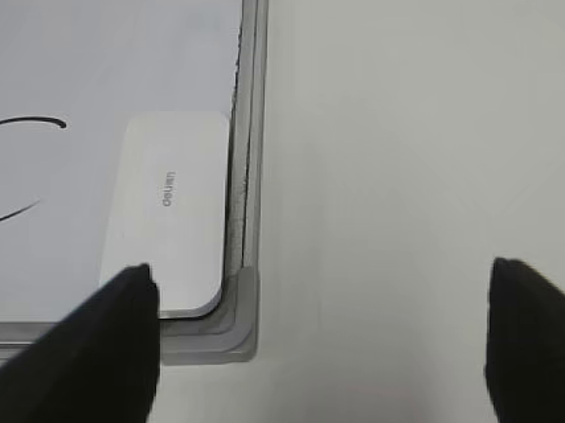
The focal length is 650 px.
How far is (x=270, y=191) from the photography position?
0.41 meters

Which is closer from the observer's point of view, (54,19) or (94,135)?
(94,135)

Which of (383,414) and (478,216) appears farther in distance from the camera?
(478,216)

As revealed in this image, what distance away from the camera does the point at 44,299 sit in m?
0.36

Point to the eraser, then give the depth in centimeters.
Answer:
(168,209), 35.3 centimeters

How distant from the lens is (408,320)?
0.36 meters

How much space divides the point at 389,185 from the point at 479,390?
0.449 feet

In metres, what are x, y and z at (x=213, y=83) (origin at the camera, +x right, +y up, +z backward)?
(-0.047, 0.088, -0.449)

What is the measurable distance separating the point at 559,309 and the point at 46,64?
0.43 m

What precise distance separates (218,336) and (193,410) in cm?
3.8

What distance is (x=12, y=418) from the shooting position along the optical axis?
7.6 centimetres

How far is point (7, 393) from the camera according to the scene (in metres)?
0.08

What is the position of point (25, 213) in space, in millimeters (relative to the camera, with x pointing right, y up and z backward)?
(-149, -1, -393)

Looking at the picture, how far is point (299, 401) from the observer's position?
341 mm

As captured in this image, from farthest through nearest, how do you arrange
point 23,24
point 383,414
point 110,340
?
point 23,24 → point 383,414 → point 110,340

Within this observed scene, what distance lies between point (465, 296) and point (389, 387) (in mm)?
70

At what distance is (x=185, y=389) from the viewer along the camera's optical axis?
13.63 inches

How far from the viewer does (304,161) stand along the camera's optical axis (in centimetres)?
42.7
